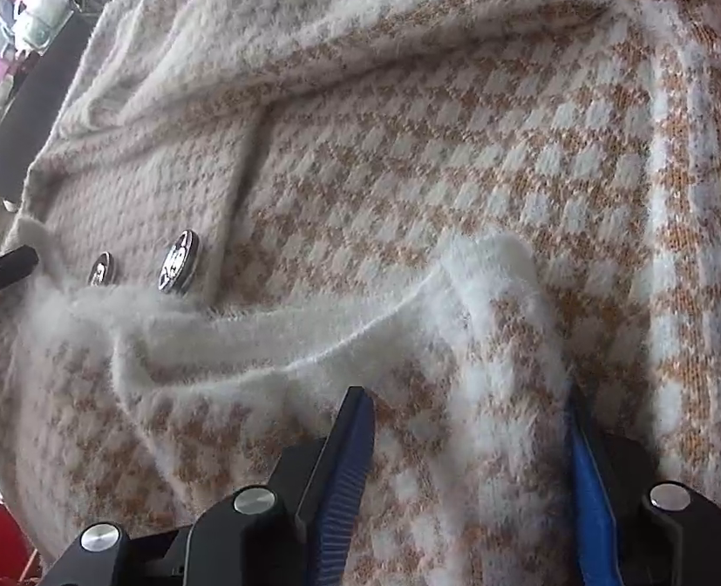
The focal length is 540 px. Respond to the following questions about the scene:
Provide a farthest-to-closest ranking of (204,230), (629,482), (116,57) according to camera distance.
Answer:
(116,57), (204,230), (629,482)

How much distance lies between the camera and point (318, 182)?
0.17m

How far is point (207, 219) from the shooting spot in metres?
0.20

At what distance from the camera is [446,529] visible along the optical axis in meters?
0.10

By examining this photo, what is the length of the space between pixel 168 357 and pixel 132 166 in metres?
0.17

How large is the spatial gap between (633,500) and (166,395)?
12.2 centimetres

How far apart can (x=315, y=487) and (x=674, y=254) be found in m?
0.08

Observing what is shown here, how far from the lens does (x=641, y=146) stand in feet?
0.38

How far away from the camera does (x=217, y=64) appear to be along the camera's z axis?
0.664 ft

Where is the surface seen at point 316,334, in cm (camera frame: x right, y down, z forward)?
(-1.2, 1.1, 14.8)

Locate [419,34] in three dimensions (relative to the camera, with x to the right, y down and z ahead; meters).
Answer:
(0.016, -0.081, 0.153)

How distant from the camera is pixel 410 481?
11.5cm

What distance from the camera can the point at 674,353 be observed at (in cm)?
9.0

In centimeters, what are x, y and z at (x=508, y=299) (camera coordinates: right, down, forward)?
(3.0, 0.1, 10.5)

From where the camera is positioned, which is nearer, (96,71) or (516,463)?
(516,463)

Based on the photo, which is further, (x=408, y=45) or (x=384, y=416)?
(x=408, y=45)

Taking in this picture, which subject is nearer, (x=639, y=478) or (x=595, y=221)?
(x=639, y=478)

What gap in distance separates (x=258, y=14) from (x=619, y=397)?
20.5 cm

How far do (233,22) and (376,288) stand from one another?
0.490 ft

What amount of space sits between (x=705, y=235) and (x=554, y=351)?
0.04 m

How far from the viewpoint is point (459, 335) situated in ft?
0.36

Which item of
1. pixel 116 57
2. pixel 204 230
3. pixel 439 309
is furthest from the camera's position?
pixel 116 57

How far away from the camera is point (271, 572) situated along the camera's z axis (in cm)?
7.0
